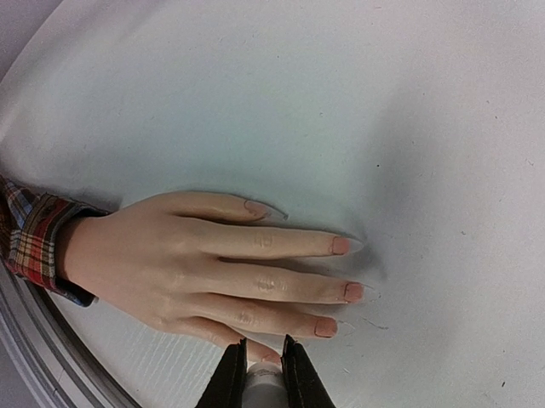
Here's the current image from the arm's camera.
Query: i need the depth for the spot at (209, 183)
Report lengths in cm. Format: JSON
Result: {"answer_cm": 19.6}
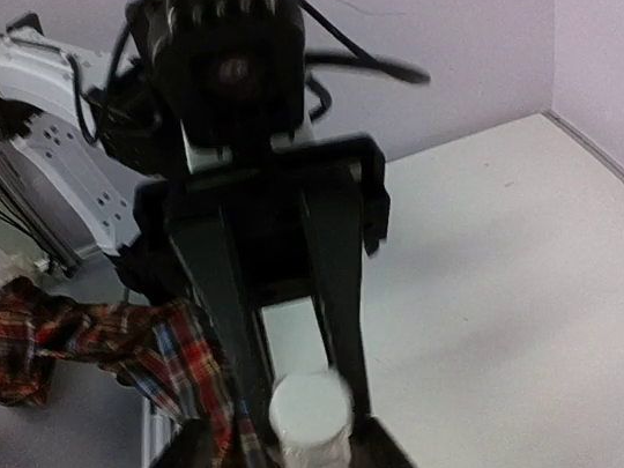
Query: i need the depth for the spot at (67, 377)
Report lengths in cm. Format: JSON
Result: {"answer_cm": 53.6}
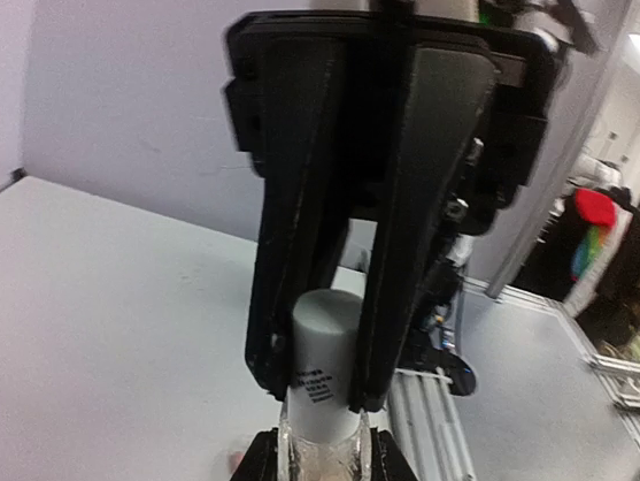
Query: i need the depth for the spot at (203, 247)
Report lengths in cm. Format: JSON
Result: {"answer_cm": 64.5}
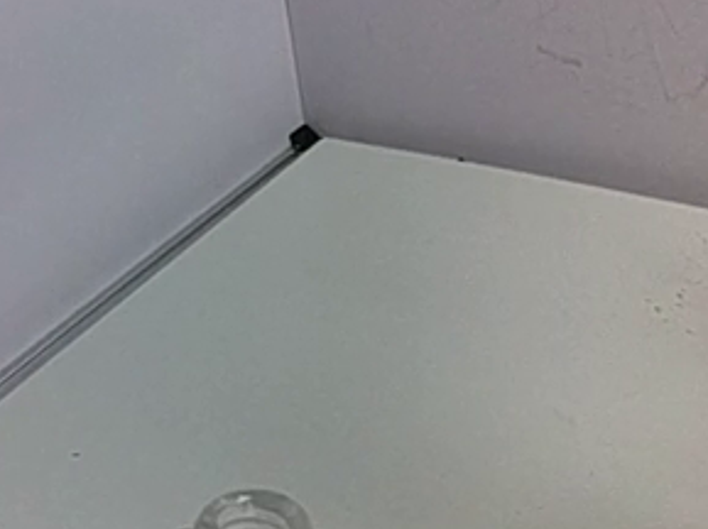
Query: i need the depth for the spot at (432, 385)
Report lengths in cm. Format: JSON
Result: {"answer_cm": 56.6}
